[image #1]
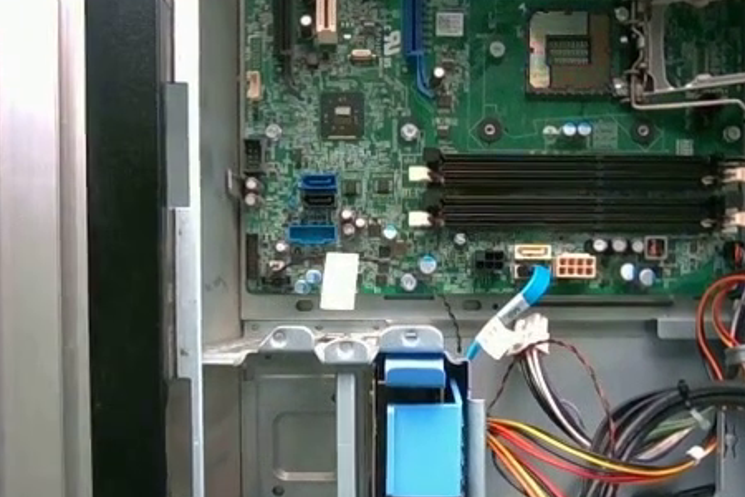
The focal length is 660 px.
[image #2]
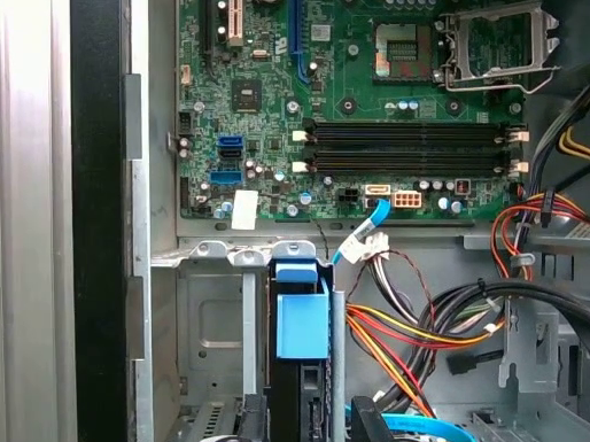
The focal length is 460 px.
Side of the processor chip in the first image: right.
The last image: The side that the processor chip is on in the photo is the right.
